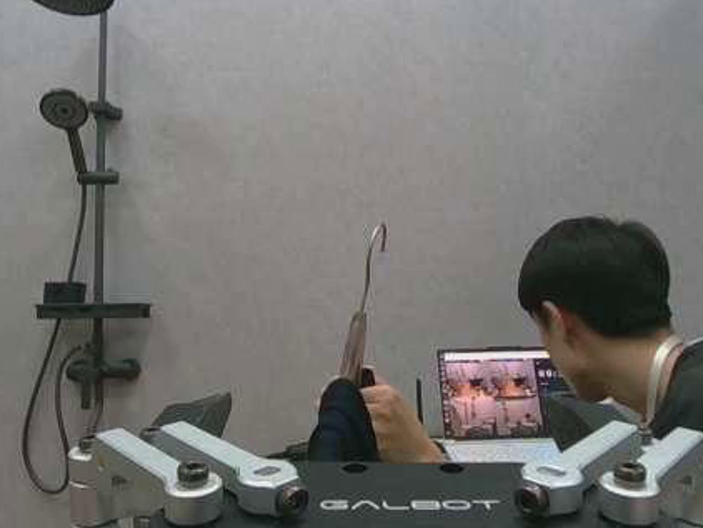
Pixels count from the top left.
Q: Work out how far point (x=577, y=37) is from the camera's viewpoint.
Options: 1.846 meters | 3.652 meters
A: 1.846 meters
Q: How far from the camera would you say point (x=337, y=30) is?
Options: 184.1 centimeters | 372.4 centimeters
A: 184.1 centimeters
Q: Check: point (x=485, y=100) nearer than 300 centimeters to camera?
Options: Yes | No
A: Yes
